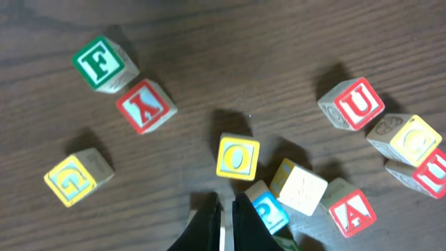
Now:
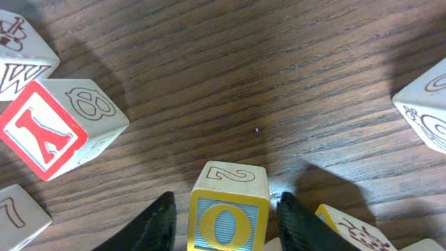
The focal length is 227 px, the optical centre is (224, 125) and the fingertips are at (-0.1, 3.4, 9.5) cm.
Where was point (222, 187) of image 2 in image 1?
[236, 138]
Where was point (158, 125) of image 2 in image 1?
[194, 112]
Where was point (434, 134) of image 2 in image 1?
[333, 117]
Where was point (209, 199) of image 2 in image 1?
[229, 143]
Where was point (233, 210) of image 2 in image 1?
[241, 148]
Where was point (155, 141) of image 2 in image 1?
[192, 121]
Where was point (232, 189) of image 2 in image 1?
[241, 139]
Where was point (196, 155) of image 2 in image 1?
[216, 129]
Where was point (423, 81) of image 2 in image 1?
[329, 93]
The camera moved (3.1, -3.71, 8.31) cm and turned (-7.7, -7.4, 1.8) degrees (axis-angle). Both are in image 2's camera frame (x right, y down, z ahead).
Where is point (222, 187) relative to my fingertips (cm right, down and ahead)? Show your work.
Same point in image 1: (236, 138)
Lens distortion: small
With the camera's turn undone = (236, 138) rotated by (7.7, 7.4, -1.8) degrees = (266, 107)
Parallax in y = 107 − 187 = -80 px
Pixels from centre = 107 − 125 = -18 px
Depth = (focal length × move down − pixels from centre × move ahead) ÷ parallax = (227 × (-3.71) − (-18) × 8.31) ÷ (-80) = (-842.17 − (-149.58)) ÷ (-80) = -692.59 ÷ (-80) = 8.7 cm
Right of the camera = (x − centre x) × depth ÷ focal length = (222 − 224) × 8.7 ÷ 227 = -0.1 cm
Down from the camera = (y − centre y) × depth ÷ focal length = (187 − 125) × 8.7 ÷ 227 = 2.4 cm
From the fingertips = (right, down, depth) − fingertips = (-0.1, 2.4, 8.7) − (-0.1, 3.4, 9.5) = (0.0, -1.0, -0.8) cm
Would the fingertips close on that exact spot? maybe
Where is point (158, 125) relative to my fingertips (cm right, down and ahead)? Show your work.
Same point in image 1: (194, 112)
Lens distortion: small
With the camera's turn undone = (194, 112) rotated by (7.7, 7.4, -1.8) degrees = (222, 82)
Parallax in x = 222 − 158 = 64 px
Pixels from centre = 222 − 224 = -2 px
Depth = (focal length × move right − pixels from centre × move ahead) ÷ parallax = (227 × 3.1 − (-2) × 8.31) ÷ 64 = (703.7 − (-16.62)) ÷ 64 = 720.32 ÷ 64 = 11.3 cm
Right of the camera = (x − centre x) × depth ÷ focal length = (158 − 224) × 11.3 ÷ 227 = -3.3 cm
Down from the camera = (y − centre y) × depth ÷ focal length = (125 − 125) × 11.3 ÷ 227 = 0.0 cm
From the fingertips = (right, down, depth) − fingertips = (-3.3, 0.0, 11.3) − (-0.1, 3.4, 9.5) = (-3.2, -3.4, 1.8) cm
Would the fingertips close on that exact spot? no
